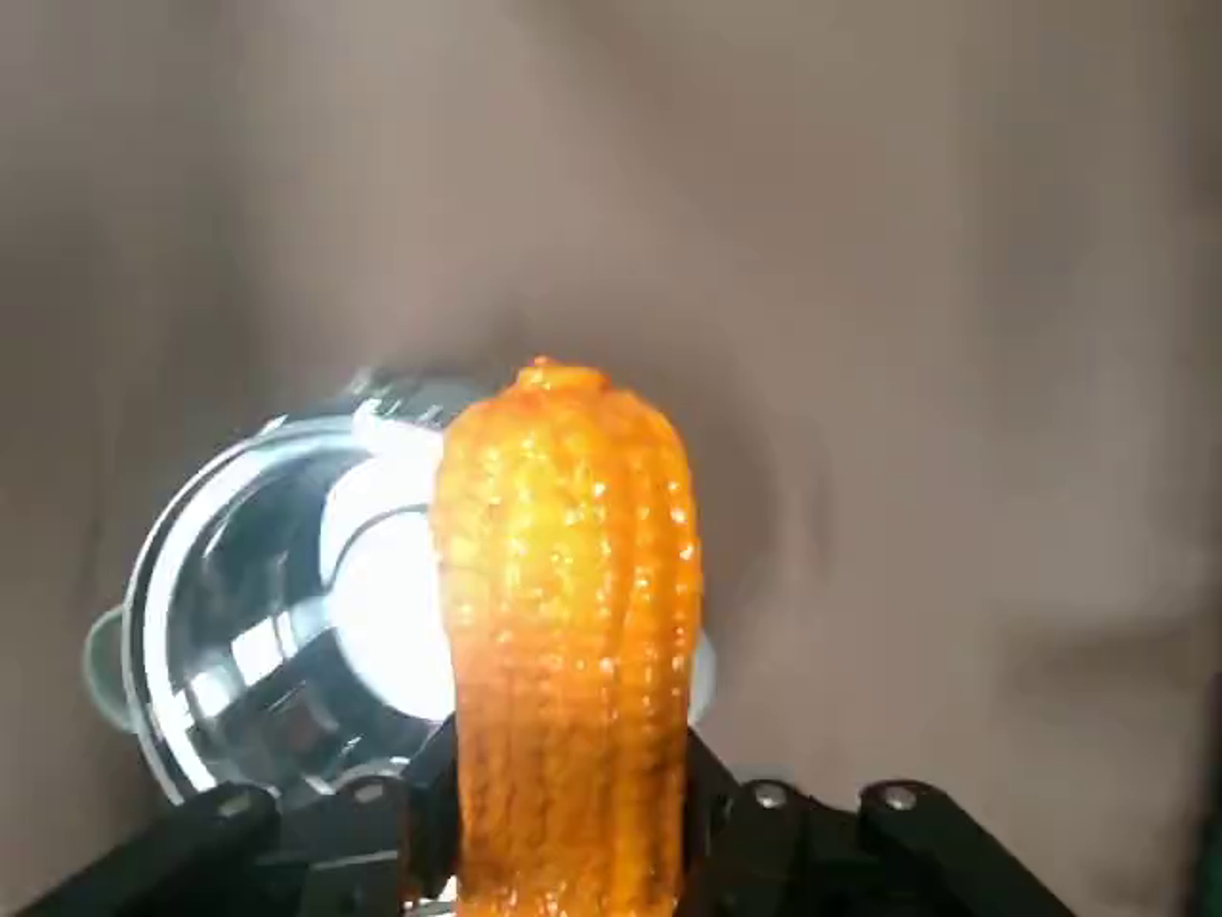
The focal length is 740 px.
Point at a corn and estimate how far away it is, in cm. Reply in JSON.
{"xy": [564, 633], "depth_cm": 11.9}
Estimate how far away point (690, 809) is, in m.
0.10
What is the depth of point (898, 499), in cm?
41.7
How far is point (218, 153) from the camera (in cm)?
44.7
